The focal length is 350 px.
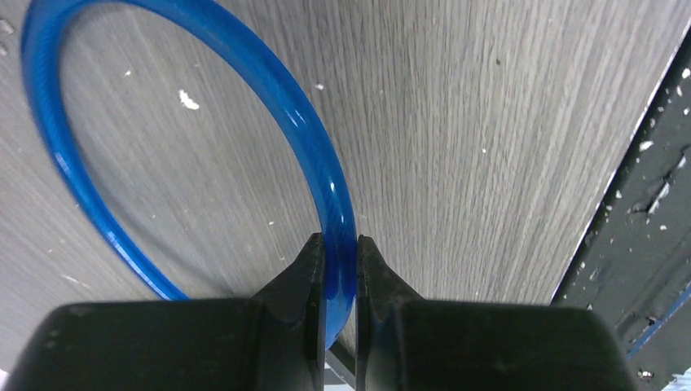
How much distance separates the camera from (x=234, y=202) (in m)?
0.20

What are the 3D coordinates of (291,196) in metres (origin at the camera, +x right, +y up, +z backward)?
(-0.030, 0.000, -0.195)

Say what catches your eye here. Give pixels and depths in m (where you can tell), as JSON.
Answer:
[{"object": "desk", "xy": [488, 122], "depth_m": 0.148}, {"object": "blue cable", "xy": [302, 131]}]

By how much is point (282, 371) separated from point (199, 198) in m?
0.17

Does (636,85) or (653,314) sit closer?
(636,85)

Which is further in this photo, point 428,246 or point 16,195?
point 16,195

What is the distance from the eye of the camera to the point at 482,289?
0.751 ft

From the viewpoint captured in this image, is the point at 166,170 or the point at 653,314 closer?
the point at 166,170

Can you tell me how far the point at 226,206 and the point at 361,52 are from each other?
12.1 centimetres

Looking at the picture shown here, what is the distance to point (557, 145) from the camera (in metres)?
0.15

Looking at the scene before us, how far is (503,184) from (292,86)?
114mm

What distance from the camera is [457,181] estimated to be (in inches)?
6.75

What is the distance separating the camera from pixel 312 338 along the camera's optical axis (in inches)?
3.05

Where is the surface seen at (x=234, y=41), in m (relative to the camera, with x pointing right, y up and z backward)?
(-0.034, 0.047, -0.106)

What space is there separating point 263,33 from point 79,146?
131 mm

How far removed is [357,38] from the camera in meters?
0.13

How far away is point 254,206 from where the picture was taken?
0.670 feet

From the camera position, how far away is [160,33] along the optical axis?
0.463ft
